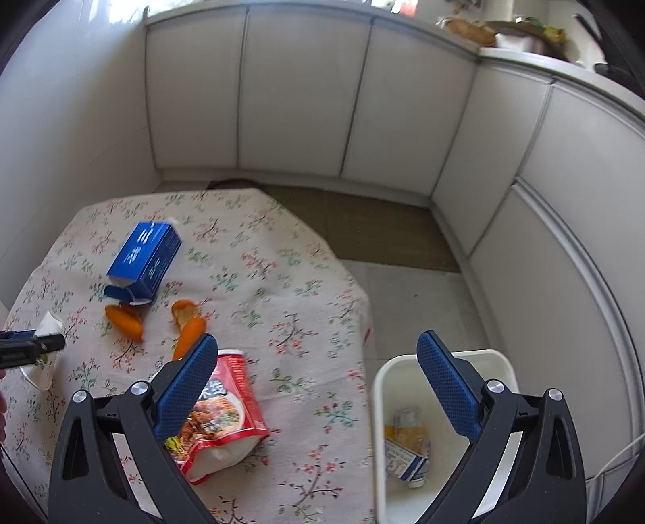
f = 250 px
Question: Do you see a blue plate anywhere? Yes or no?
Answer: No.

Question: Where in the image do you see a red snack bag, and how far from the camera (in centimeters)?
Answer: <226, 415>, 15.4 centimeters

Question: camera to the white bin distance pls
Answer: The range from the camera to the white bin is 26.4 centimeters.

